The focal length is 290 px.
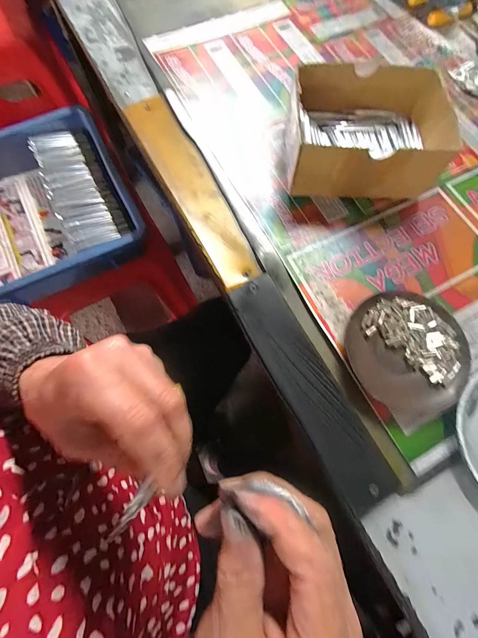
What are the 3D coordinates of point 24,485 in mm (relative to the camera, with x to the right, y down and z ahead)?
(-153, 119, 209)

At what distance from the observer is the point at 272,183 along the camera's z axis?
348 millimetres

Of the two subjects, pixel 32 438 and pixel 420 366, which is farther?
pixel 420 366

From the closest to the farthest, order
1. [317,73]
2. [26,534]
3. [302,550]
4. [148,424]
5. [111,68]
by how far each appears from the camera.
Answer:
[302,550], [148,424], [26,534], [317,73], [111,68]

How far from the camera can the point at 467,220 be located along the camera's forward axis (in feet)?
1.124

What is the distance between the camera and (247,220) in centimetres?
32.9

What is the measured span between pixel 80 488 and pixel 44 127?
1.869 ft

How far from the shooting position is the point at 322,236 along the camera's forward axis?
329mm

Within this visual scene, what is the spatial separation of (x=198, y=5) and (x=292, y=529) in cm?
67.2

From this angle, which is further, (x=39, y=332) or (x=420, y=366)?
(x=420, y=366)

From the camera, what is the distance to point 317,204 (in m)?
0.341

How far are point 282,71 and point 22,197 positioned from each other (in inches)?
19.00

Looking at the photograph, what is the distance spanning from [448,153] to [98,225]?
17.98 inches

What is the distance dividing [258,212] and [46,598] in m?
0.360

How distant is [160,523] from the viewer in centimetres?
30.0

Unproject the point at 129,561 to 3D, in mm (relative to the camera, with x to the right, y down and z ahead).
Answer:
(-90, 198, 239)

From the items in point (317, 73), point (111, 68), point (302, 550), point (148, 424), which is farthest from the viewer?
point (111, 68)

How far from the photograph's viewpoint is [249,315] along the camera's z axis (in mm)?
291

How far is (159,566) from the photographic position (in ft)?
0.902

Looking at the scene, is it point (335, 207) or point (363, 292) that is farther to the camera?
point (335, 207)

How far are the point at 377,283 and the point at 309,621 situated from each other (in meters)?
0.283

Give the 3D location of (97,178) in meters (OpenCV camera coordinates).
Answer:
(-0.238, -0.236, 0.492)

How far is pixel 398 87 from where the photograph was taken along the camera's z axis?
32.7cm
